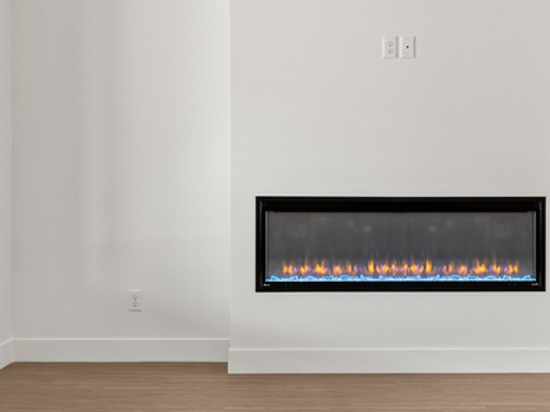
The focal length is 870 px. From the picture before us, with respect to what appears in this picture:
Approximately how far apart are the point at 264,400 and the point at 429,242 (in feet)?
3.65

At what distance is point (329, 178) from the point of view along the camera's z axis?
172 inches

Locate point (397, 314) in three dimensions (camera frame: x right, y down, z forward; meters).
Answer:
(0.62, 0.54, 4.36)

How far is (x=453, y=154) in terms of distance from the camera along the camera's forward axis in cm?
429

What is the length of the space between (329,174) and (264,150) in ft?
1.13

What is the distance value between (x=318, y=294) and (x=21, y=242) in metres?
1.63

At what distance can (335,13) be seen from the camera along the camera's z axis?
4.31 metres

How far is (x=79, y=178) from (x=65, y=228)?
0.27m

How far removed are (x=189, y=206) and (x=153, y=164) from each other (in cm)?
29

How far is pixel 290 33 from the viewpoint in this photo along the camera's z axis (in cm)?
433

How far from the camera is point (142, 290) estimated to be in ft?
15.8

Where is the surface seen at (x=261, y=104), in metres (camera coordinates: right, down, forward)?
(-0.06, -0.51, 4.37)

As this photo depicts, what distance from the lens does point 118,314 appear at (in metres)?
4.85

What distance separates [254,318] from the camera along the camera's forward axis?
4.45 meters

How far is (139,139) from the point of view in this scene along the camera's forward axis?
4759mm

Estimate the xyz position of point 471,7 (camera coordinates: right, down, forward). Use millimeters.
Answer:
(978, -991, 4219)

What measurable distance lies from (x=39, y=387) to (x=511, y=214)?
239cm

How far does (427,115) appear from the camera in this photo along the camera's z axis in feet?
14.1
